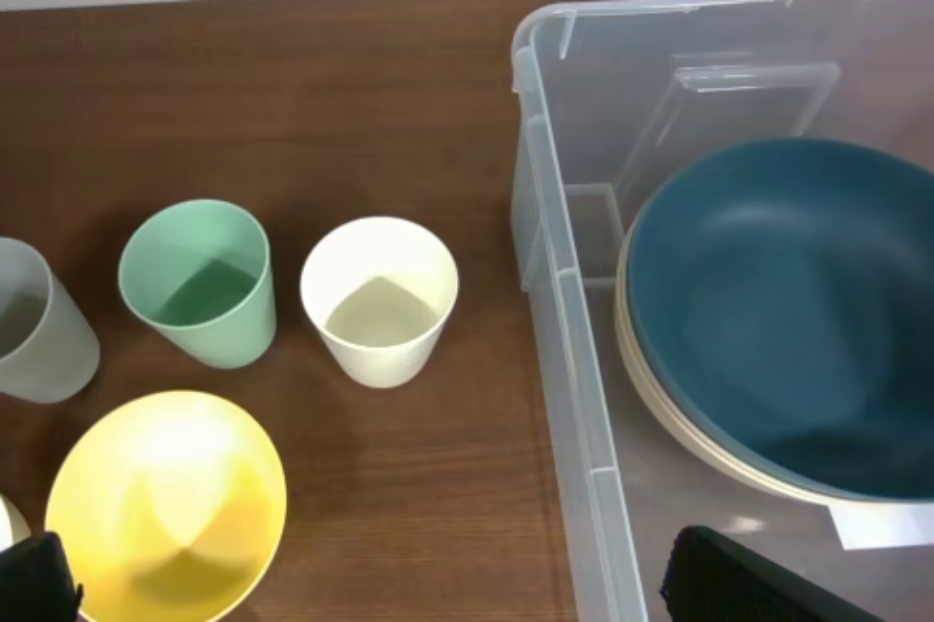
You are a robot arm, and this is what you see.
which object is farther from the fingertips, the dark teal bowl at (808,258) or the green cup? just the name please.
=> the dark teal bowl
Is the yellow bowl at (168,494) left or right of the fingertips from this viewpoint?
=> left
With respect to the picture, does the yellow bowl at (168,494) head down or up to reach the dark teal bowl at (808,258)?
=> up
